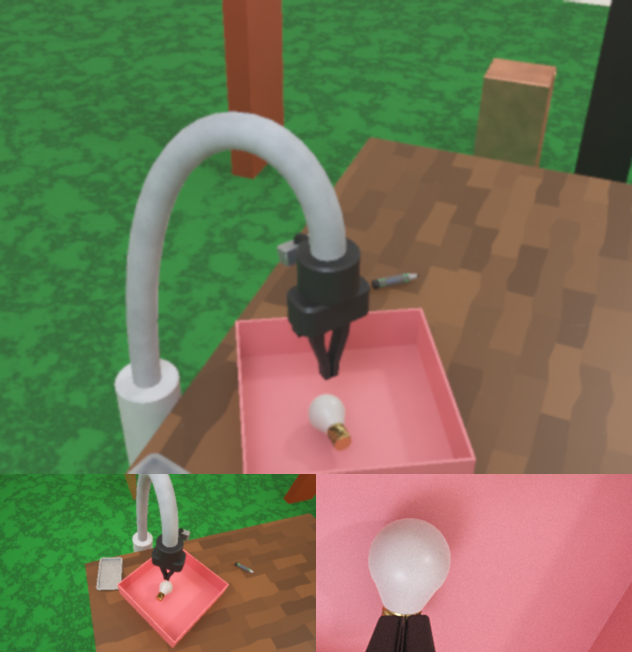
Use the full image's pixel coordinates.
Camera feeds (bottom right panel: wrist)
The distance separating the bulb from the fingertips is 5.3 cm.
